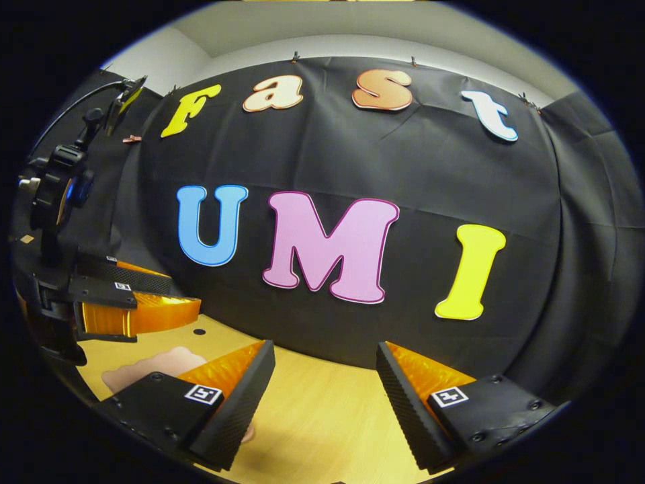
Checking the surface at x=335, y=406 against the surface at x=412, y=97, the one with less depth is the surface at x=335, y=406.
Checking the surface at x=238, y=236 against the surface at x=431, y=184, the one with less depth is the surface at x=431, y=184.
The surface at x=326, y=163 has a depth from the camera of 58 cm.
